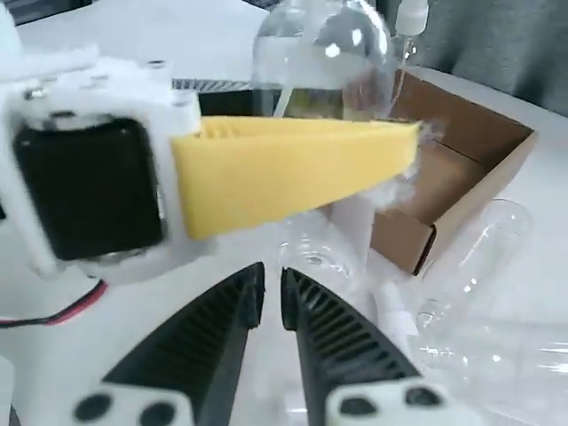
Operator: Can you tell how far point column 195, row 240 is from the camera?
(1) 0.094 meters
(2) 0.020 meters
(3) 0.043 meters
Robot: 1
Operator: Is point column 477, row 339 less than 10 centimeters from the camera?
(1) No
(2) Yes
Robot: 1
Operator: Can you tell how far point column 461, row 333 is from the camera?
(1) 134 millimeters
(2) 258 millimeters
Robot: 2
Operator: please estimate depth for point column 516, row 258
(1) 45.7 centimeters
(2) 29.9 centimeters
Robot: 2
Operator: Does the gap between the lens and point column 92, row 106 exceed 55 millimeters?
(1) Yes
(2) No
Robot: 1
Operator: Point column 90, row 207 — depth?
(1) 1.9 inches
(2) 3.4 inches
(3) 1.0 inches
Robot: 2
